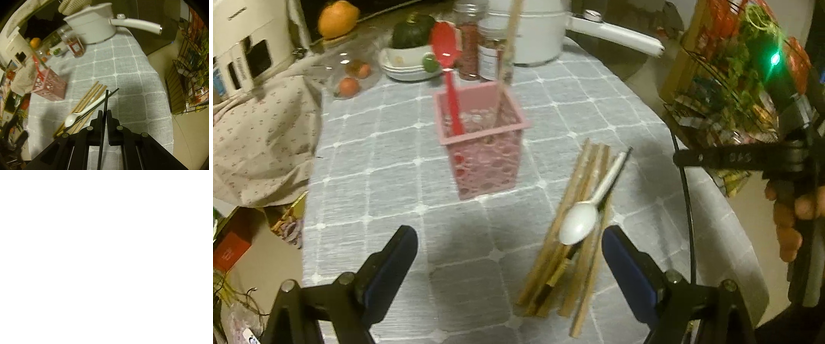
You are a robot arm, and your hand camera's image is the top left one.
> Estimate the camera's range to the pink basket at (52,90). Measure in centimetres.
19.6 cm, roughly.
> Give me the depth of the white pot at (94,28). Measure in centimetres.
Estimated at 24.7 cm.
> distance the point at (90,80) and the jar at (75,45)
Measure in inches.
Roughly 6.2 in in a straight line.
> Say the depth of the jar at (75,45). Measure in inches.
Close to 10.2 in.
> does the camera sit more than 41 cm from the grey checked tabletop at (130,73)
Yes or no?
No.
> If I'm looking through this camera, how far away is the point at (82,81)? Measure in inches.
Somewhere near 10.1 in.
